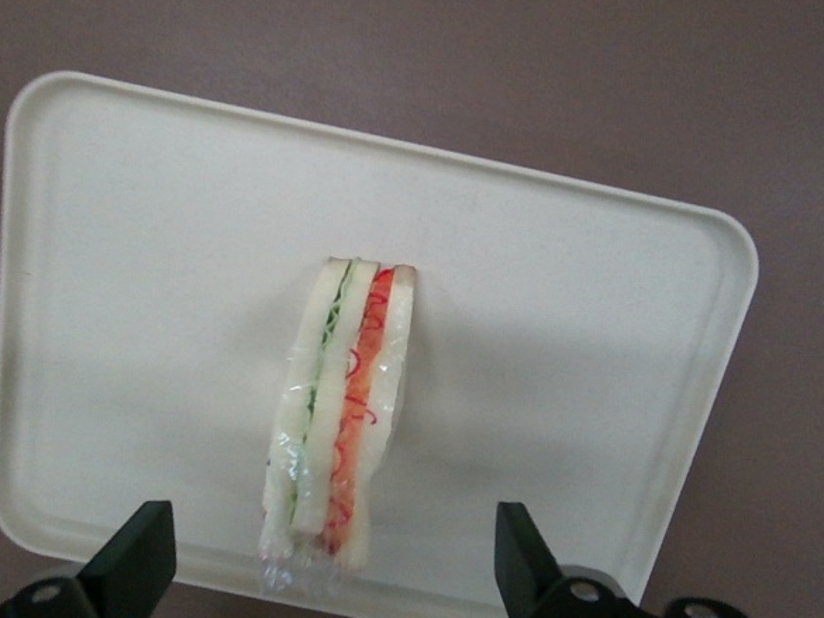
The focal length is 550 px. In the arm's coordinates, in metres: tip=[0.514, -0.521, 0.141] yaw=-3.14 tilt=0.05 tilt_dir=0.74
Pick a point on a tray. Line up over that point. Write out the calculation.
Tray: pixel (173, 221)
Spot straight below the gripper: (352, 439)
Offset right in the picture ≈ -0.099 m
Offset up in the picture ≈ 0.086 m
Picture right, in the arm's axes = (cos(yaw), sin(yaw)) = (cos(-3.14), sin(-3.14)) = (-1.000, -0.002)
Picture up, in the arm's axes = (-sin(yaw), cos(yaw)) = (0.002, -1.000)
Move = offset right × picture right + offset up × picture up = -0.099 × (-1.000, -0.002) + 0.086 × (0.002, -1.000) = (0.099, -0.086) m
New position = tip + move = (0.514, -0.521) + (0.099, -0.086) = (0.613, -0.607) m
Distance to move = √(0.099² + (-0.086)²) = 0.131 m
Already lined up (within 0.02 m)? 0.131 ≥ 0.02, so no
